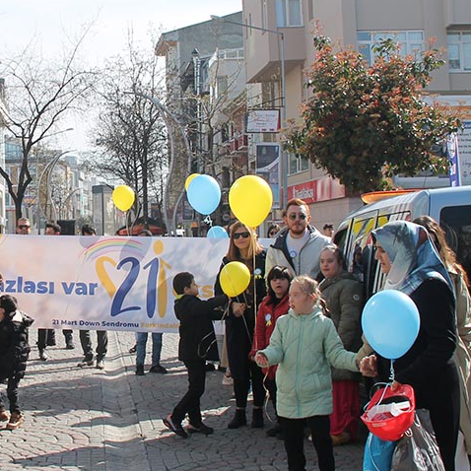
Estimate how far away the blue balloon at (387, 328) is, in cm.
454.7
